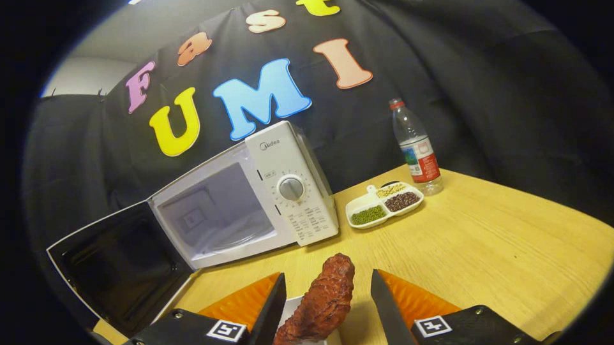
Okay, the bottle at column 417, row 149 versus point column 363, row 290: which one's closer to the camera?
point column 363, row 290

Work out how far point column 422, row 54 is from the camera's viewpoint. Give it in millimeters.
615mm

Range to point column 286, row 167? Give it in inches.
12.9in

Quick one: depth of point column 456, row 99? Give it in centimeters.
57.4cm

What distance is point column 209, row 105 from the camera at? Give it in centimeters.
80.1cm

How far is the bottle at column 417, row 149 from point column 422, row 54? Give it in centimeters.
61.9cm

